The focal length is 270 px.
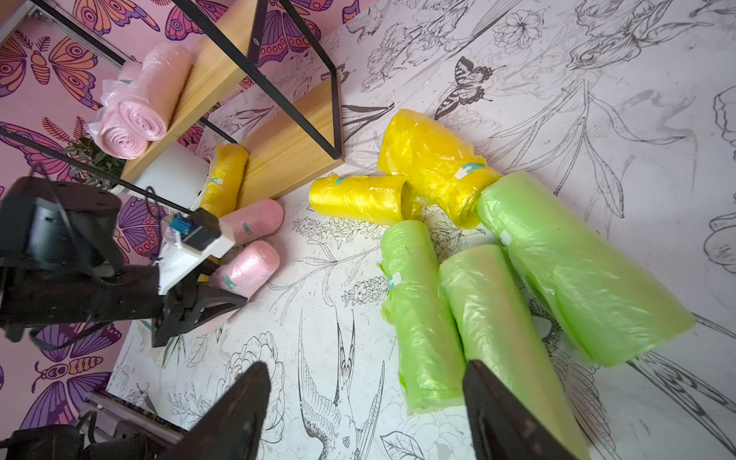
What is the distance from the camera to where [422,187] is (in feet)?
0.859

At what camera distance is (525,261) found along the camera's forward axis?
7.71 inches

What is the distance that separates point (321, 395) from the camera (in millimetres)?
290

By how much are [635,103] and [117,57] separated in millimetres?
699

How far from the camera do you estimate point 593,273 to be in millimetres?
170

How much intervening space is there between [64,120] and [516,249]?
0.938m

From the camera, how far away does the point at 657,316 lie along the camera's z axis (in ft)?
0.496

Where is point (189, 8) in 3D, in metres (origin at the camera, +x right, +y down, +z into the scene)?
(-0.151, -0.175, 0.221)

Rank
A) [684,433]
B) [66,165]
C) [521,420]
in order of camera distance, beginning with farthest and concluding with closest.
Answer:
[66,165] > [684,433] > [521,420]

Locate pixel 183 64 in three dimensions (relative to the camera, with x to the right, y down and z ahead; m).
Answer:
(-0.255, -0.213, 0.362)

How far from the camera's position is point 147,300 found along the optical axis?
29.1cm

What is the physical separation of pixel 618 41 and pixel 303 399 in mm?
464

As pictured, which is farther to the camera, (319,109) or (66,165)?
(66,165)

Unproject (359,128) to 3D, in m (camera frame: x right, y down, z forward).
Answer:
(-0.014, -0.146, 0.412)

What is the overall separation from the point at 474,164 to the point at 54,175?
859mm

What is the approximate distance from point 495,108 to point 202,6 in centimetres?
67.7

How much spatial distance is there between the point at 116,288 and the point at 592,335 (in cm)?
40.7

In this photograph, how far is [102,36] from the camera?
0.656 metres

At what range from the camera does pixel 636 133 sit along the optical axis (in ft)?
0.726

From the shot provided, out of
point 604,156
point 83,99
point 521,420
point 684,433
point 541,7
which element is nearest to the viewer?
point 521,420

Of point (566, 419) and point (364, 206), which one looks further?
point (364, 206)

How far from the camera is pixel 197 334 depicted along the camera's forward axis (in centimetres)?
44.9

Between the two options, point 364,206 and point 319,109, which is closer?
point 364,206
